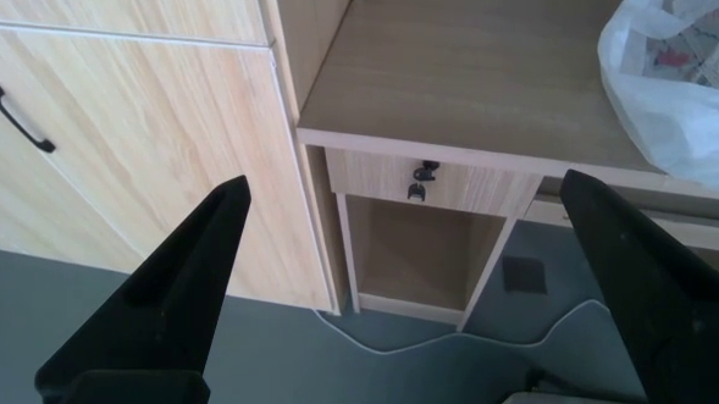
Query: From the camera's viewpoint, is the spot at pixel (26, 73) closer in than the spot at pixel (296, 256)?
[A] No
[B] Yes
Result: B
Query: Is the camera more than 130 millimetres away from the spot at pixel (703, 365)?
[A] No
[B] Yes
Result: A
Query: Tell me the distance between the camera and the spot at pixel (548, 126).
[A] 314 millimetres
[B] 1139 millimetres
[C] 483 millimetres
[D] 741 millimetres
Result: C
Query: Is the spot at pixel (191, 331) at a shallower depth than the spot at pixel (509, 309)?
[A] No
[B] Yes
Result: B
